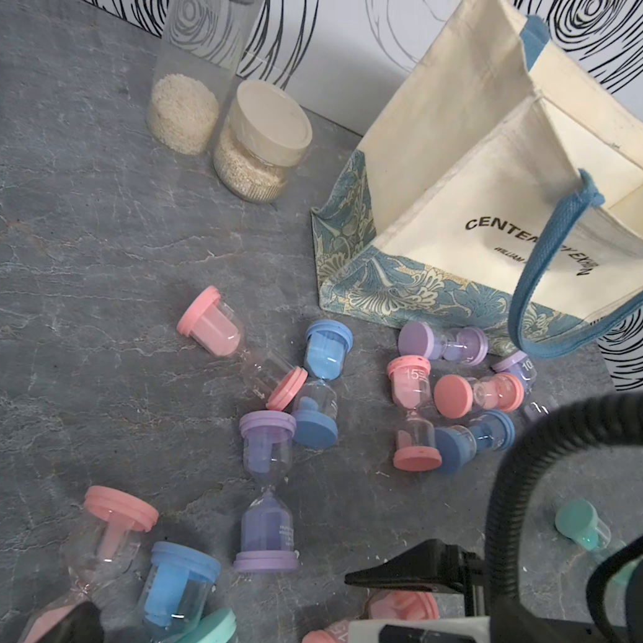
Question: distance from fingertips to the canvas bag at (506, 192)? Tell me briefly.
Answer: My estimate: 33.6 cm.

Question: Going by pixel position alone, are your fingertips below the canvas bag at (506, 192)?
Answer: Yes.

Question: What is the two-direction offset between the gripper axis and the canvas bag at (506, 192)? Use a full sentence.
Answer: The gripper should go 16.6 cm to the right and 6.1 cm up.

